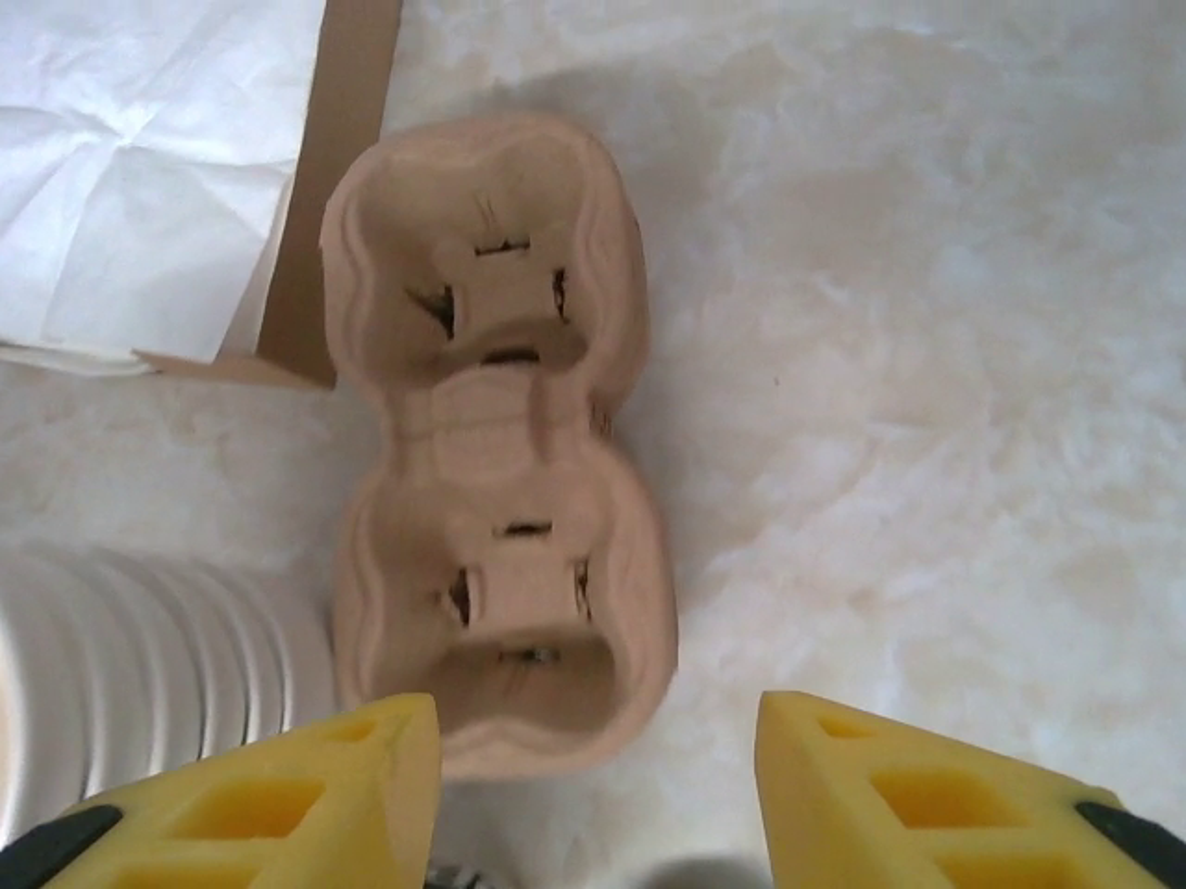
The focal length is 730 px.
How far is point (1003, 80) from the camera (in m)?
0.30
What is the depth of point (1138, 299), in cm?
27.4
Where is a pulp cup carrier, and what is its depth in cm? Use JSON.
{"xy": [497, 445], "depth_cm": 23.4}
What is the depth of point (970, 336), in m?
0.28
